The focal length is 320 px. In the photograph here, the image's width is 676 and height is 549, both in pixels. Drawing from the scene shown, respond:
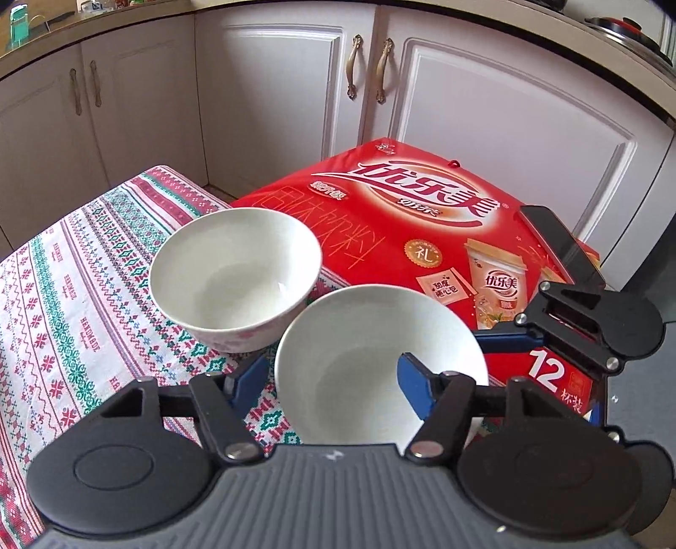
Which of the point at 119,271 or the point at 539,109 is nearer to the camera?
the point at 119,271

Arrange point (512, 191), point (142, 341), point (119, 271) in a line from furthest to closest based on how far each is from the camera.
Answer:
point (512, 191)
point (119, 271)
point (142, 341)

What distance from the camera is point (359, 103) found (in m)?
0.58

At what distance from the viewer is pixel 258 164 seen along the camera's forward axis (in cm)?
89.4

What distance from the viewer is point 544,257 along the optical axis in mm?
335

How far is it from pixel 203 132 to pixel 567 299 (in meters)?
1.14

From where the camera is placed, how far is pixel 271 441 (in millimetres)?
165

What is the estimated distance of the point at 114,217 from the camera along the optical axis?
0.953ft

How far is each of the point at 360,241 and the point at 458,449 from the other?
0.853 feet

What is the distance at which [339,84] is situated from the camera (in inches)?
22.60

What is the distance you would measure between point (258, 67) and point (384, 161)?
1.701 feet

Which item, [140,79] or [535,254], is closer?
[535,254]

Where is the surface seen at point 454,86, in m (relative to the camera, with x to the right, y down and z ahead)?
(0.217, -0.357, 0.458)

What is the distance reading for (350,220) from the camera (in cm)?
32.5

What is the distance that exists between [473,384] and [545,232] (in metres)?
0.37

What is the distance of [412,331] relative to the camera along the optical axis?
7.27 inches

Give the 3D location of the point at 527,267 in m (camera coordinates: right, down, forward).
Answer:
(0.225, -0.020, 0.318)

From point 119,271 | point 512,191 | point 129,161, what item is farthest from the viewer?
point 129,161

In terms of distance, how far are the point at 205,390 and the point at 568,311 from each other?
18.4cm

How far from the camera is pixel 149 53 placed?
605 mm

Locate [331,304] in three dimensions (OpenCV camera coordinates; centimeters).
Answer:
(-0.2, 1.1, 17.7)

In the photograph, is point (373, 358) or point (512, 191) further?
point (512, 191)

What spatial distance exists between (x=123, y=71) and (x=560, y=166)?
1077mm
